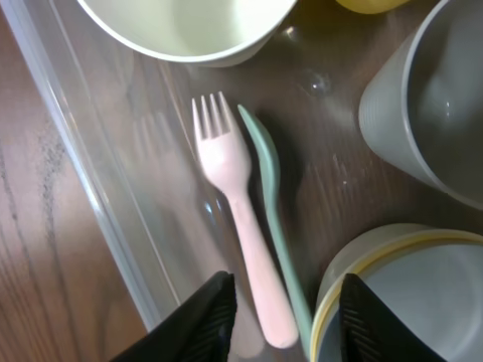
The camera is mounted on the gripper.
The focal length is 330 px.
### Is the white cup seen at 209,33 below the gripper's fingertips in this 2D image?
No.

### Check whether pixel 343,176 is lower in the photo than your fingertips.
No.

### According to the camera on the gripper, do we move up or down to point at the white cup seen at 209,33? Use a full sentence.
From the wrist cam's viewpoint, getting the tool on the white cup seen at 209,33 means going up.

